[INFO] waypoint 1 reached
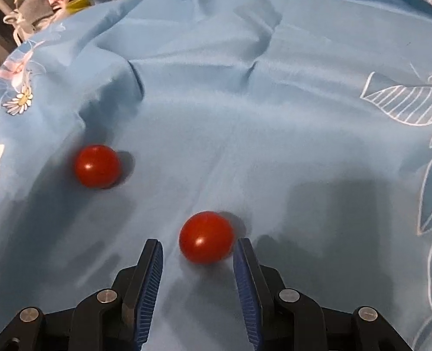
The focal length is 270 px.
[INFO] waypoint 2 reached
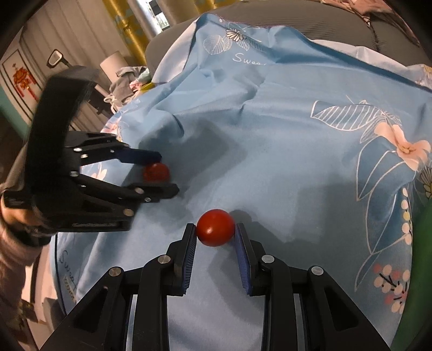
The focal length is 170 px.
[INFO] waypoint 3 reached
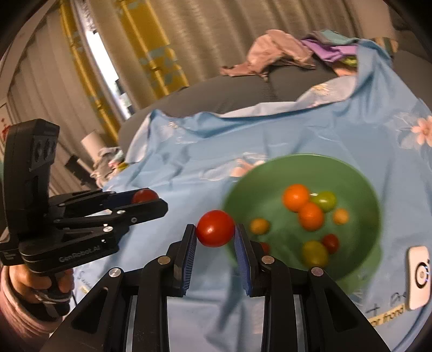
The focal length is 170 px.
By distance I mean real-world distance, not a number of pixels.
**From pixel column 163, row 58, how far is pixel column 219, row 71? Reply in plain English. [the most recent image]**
Straight line: 37.9 cm.

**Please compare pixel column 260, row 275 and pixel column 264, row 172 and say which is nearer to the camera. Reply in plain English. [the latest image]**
Pixel column 260, row 275 is closer.

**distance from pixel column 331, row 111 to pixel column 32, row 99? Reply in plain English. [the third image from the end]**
About 30.9 cm apart.

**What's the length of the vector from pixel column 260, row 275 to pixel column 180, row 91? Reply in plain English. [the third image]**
I'd say 75.9 cm.

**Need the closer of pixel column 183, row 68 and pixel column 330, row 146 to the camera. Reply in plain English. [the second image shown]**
Pixel column 330, row 146 is nearer.

